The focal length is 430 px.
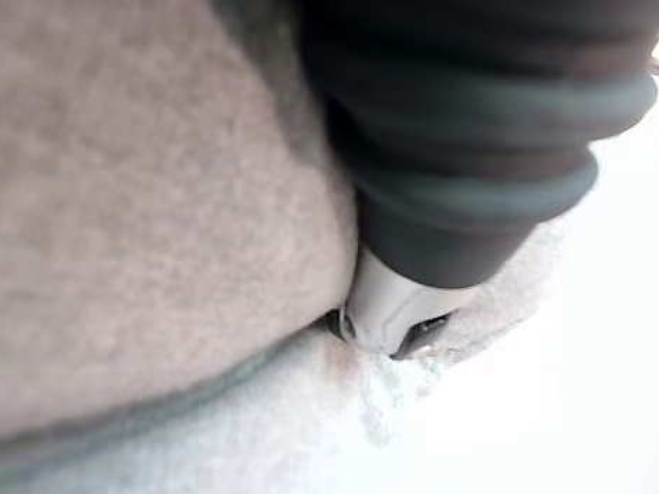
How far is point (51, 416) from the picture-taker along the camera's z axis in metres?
0.06

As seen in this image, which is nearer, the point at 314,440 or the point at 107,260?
the point at 107,260

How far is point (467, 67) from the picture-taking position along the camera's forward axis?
0.06m

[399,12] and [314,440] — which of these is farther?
[314,440]

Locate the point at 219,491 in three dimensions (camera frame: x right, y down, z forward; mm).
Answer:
(-20, 44, 76)

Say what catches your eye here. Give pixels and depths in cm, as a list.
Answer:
- grey cloth [48,183]: 5.3 cm

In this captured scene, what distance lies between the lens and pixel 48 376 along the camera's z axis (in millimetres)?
60

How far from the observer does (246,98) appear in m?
0.06

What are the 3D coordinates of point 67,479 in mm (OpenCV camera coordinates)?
(-42, 38, 66)

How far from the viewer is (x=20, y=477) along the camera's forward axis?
6.3cm

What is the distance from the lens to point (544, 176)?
7.9 cm

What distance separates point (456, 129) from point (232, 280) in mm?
44

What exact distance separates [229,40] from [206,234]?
0.101ft

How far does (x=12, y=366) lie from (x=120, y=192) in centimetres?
2.9

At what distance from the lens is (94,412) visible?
66 millimetres

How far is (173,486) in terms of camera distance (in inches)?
2.87

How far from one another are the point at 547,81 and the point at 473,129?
0.036ft
